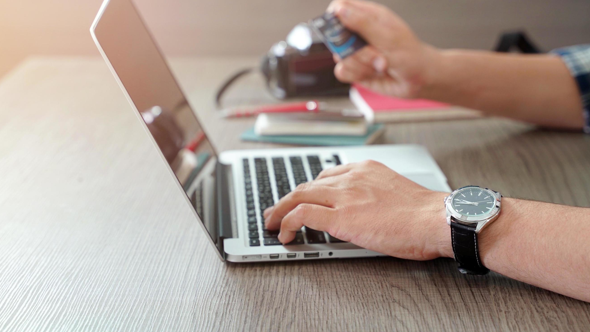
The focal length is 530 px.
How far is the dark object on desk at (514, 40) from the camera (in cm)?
117.2
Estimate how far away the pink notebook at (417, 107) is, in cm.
104.3
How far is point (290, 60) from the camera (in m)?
1.12
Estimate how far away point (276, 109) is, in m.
1.03
